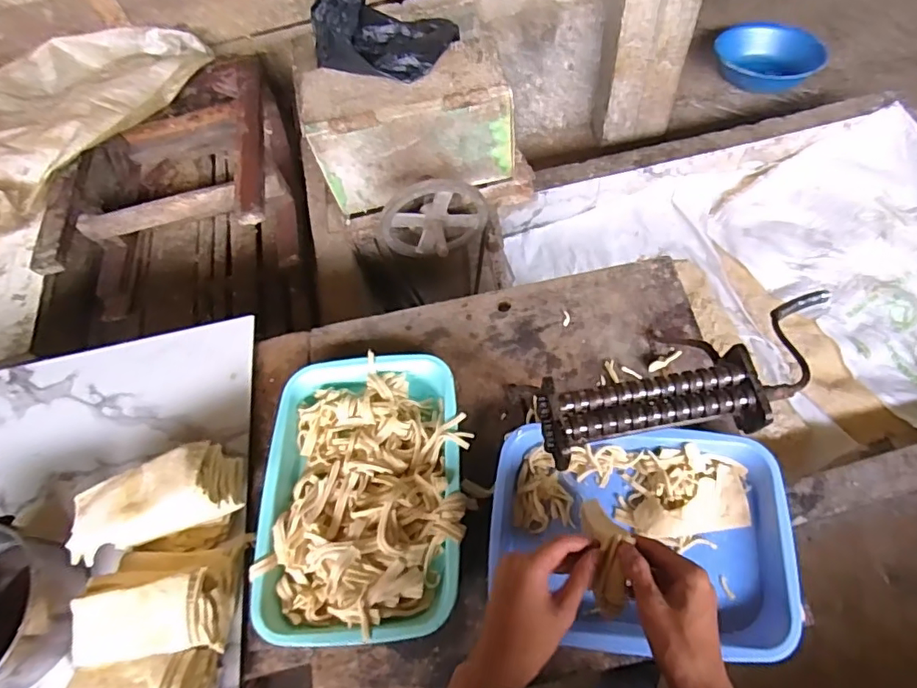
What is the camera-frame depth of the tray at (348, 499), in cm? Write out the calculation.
Edge pixels: (361, 357), (361, 645)
True size parallel to the image plane ~ 33.1 cm
Apparent size = 645 - 357 = 288 px
Focal length ~ 550 px
Distance = focal length * true size / apparent size = 550 * 33.1 / 288 = 63.2 cm
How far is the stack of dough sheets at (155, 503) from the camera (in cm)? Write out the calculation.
Edge pixels: (70, 531), (245, 471)
True size parallel to the image plane ~ 20.1 cm
Apparent size = sqrt((245 - 70)**2 + (531 - 471)**2) = 185 px
Distance = focal length * true size / apparent size = 550 * 20.1 / 185 = 59.8 cm
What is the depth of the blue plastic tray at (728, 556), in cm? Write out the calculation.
Edge pixels: (488, 546), (796, 546)
True size parallel to the image plane ~ 34.3 cm
Apparent size = 796 - 488 = 308 px
Distance = focal length * true size / apparent size = 550 * 34.3 / 308 = 61.2 cm
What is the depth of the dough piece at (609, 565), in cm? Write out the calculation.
Edge pixels: (595, 499), (613, 616)
True size parallel to the image plane ~ 11.2 cm
Apparent size = sqrt((613 - 595)**2 + (616 - 499)**2) = 118 px
Distance = focal length * true size / apparent size = 550 * 11.2 / 118 = 52.2 cm
